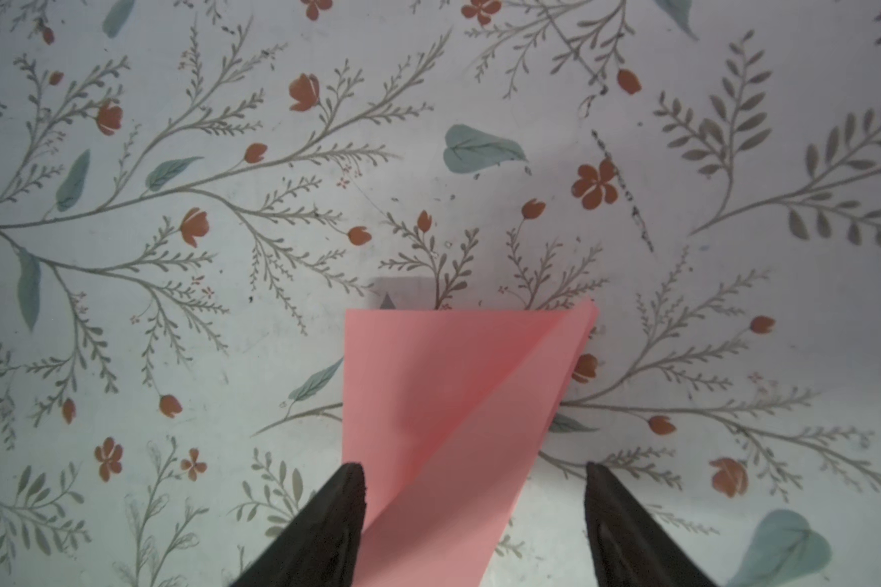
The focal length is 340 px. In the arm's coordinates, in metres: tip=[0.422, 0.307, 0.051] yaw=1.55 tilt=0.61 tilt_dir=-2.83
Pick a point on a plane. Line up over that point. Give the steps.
Plane: at (454, 406)
Where the gripper would land: (485, 456)
Gap right in the picture ≈ -0.011 m
Gap up in the picture ≈ 0.015 m
Picture right, in the arm's axes = (cos(yaw), sin(yaw)) = (cos(1.55), sin(1.55)) = (0.021, 1.000)
Picture up, in the arm's axes = (-sin(yaw), cos(yaw)) = (-1.000, 0.021)
Move = gap right × picture right + gap up × picture up = -0.011 × (0.021, 1.000) + 0.015 × (-1.000, 0.021) = (-0.015, -0.011) m
Goal = tip + move = (0.422, 0.307) + (-0.015, -0.011) = (0.407, 0.296) m
Length of the move = √((-0.015)² + (-0.011)²) = 0.019 m
Lined up already (within 0.02 m)? 0.019 < 0.02, so yes
